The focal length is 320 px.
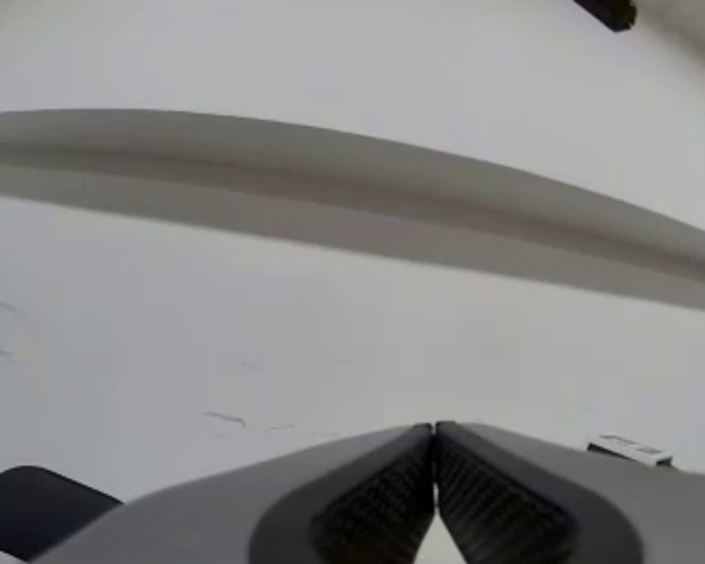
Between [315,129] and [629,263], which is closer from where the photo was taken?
[315,129]

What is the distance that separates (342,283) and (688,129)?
119.3 cm

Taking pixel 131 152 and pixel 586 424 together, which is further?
pixel 131 152

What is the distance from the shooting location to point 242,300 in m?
0.597

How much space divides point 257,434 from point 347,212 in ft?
1.465

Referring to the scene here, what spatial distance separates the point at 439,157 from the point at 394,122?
0.332 ft

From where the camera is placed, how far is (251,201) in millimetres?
656

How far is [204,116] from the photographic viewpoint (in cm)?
53.4

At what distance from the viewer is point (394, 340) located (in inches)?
22.86

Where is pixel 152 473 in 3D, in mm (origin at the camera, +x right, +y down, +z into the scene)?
(-362, 331, 500)

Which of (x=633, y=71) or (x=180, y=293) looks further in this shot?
(x=633, y=71)

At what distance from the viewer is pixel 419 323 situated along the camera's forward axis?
0.590 m

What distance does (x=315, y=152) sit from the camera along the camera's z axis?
0.589m

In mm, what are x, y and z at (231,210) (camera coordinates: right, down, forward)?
(-249, -143, 650)

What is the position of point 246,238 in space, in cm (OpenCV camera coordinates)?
(-20.8, -8.4, 63.2)

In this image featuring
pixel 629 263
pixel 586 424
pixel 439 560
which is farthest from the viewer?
pixel 629 263

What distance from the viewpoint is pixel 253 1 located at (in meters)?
0.655

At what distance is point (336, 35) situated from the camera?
61.2 cm

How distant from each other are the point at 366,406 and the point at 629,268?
73.1 cm

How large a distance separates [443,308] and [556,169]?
356mm

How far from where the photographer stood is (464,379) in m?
0.559

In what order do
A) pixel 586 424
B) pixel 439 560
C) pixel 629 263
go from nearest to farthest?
pixel 439 560
pixel 586 424
pixel 629 263

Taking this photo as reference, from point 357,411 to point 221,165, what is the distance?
574 mm
